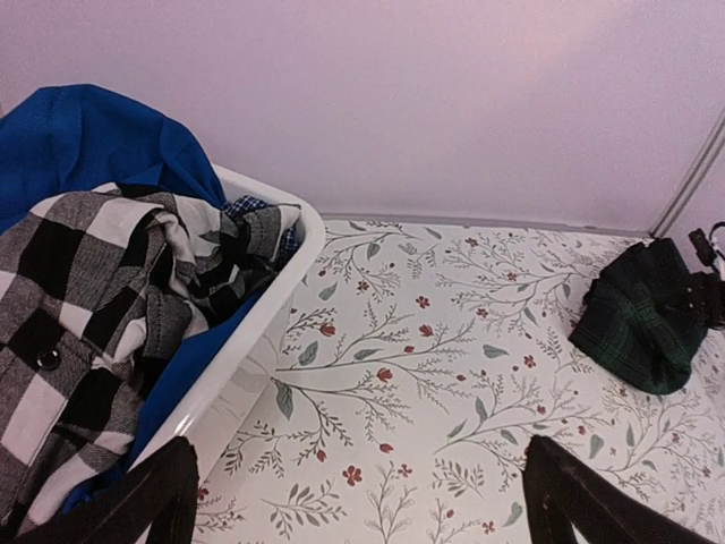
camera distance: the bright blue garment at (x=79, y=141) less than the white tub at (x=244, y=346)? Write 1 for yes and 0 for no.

0

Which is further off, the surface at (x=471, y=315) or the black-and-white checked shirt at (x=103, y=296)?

The surface at (x=471, y=315).

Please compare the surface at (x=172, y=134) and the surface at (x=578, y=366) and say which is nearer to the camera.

The surface at (x=172, y=134).

